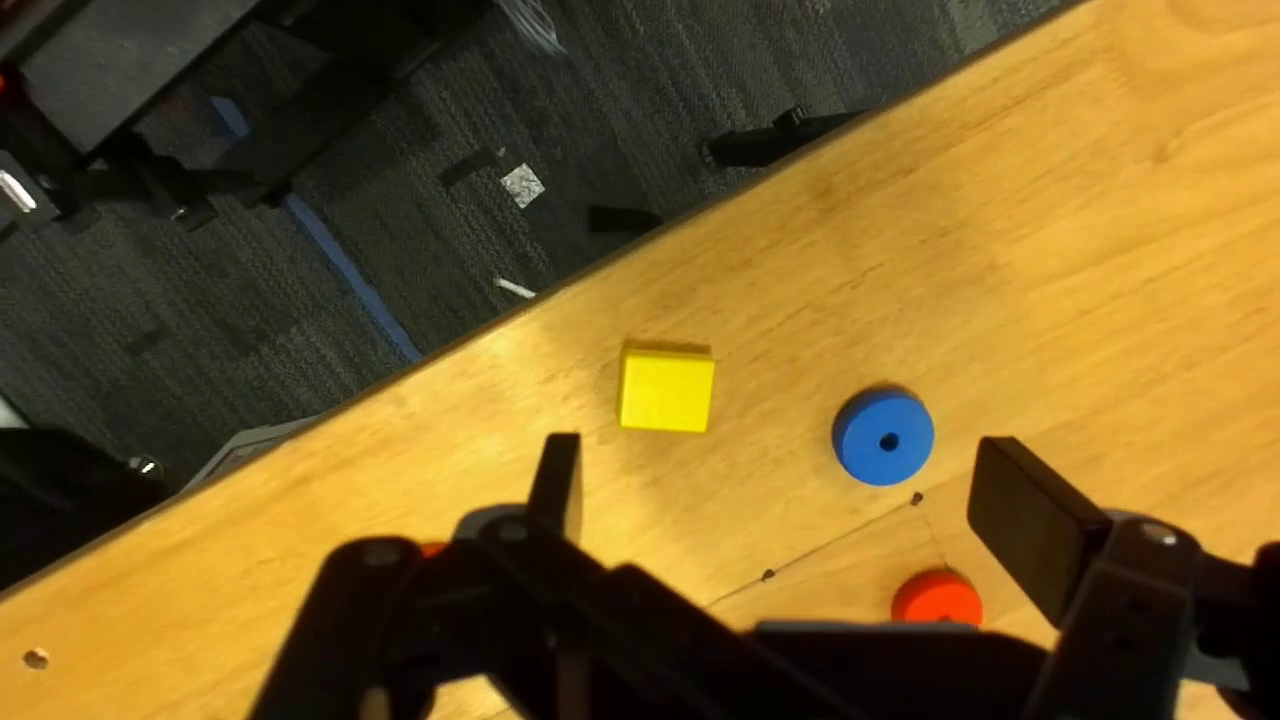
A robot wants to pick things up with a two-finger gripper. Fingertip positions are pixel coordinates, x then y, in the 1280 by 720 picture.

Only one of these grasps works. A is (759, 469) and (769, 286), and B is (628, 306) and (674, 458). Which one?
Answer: B

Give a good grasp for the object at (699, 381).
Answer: [[587, 379], [735, 386]]

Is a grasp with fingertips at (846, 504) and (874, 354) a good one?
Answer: Yes

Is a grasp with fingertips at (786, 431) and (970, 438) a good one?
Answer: Yes

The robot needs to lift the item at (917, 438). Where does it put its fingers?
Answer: [[823, 486], [937, 377]]

